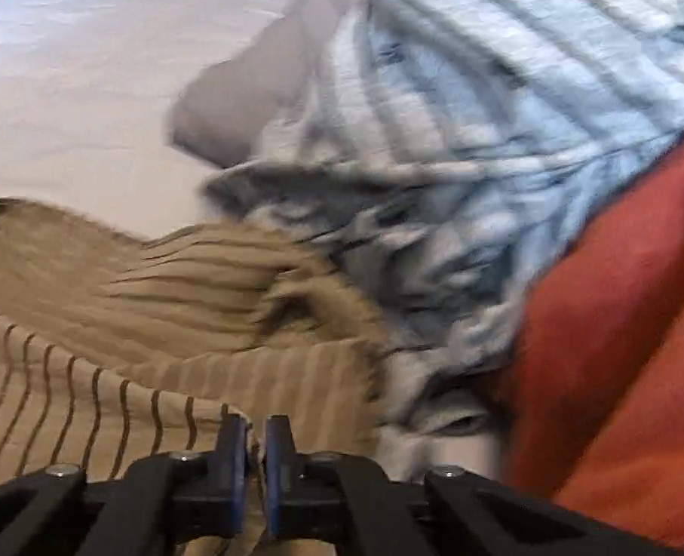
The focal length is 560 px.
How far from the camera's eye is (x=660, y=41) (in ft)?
0.68

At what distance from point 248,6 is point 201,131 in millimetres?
645

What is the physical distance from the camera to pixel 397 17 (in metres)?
0.29

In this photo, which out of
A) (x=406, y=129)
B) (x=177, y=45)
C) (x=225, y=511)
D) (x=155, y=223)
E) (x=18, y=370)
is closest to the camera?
(x=225, y=511)

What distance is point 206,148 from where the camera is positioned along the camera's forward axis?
46.2 centimetres

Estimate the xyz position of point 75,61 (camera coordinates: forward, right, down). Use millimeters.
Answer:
(623, -328, -279)

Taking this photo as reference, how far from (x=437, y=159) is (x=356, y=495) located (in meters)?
0.20

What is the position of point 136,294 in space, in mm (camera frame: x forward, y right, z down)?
(293, -110, 9)

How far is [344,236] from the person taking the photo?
28.5cm

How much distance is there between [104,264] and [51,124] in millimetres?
243

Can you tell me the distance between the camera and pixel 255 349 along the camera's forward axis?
24.8 centimetres

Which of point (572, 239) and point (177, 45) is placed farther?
point (177, 45)

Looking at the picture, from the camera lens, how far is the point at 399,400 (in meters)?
0.27

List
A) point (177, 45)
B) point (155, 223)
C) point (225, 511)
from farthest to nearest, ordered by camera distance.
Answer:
1. point (177, 45)
2. point (155, 223)
3. point (225, 511)

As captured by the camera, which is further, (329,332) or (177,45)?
(177,45)

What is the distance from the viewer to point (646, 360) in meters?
0.20

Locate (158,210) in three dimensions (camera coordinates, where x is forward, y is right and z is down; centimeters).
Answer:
(39.4, -13.2, -5.0)

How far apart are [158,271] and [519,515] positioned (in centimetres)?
25.5

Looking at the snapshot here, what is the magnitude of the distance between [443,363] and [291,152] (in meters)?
0.13

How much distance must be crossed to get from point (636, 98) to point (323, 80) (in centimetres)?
18.2

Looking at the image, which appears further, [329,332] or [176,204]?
[176,204]

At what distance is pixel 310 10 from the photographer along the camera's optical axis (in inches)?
23.18

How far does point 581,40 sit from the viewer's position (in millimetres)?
217
